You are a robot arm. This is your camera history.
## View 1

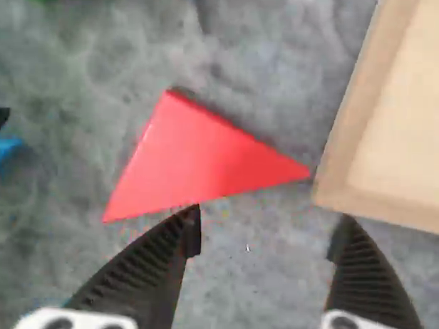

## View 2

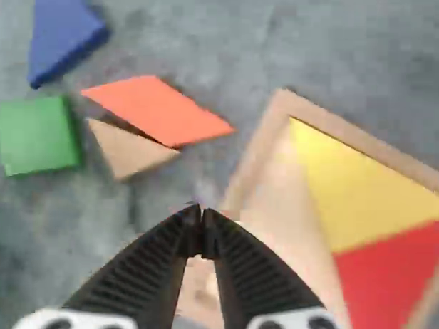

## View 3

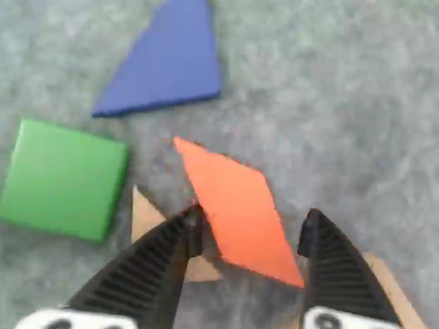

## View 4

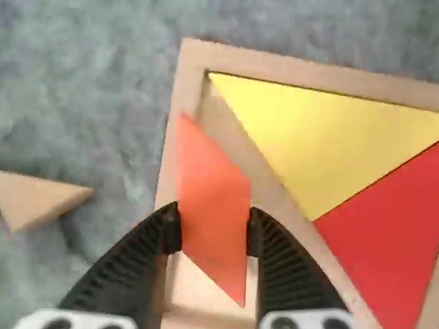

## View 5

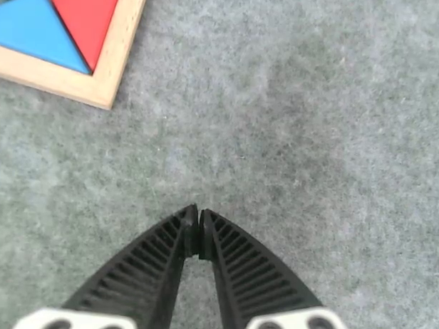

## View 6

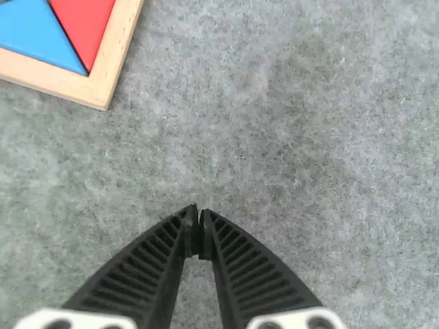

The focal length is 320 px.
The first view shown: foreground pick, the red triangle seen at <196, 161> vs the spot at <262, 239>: the red triangle seen at <196, 161>
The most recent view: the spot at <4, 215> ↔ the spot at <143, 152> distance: 5.6 cm
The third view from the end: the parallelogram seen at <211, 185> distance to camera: 12.0 cm
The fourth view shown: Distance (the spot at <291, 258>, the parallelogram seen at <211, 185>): 3.9 cm
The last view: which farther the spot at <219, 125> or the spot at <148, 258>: the spot at <219, 125>
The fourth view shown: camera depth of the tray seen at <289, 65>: 11.8 cm
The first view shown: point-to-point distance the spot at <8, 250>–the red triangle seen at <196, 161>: 10.9 cm
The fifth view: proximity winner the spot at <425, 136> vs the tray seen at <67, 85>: the tray seen at <67, 85>
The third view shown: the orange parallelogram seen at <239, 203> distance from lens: 11.9 cm
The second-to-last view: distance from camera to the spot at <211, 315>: 13.6 cm
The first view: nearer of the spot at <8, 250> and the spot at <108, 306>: the spot at <108, 306>
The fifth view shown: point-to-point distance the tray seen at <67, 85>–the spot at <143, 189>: 4.9 cm
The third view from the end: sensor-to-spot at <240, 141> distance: 12.5 cm
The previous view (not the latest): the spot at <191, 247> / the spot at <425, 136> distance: 14.4 cm
